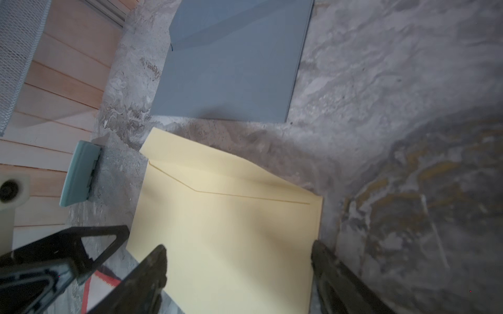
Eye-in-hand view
Which side of the fingers is the yellow envelope at 234,223 on, and how far over?

That's 6 mm left.

What is the Euclidean distance from the gripper fingertips to the grey envelope at 229,72?

Close to 151 mm.

How much does the wrist need to advance for the fingertips to be even with the yellow envelope at 234,223?

Around 36 mm forward.

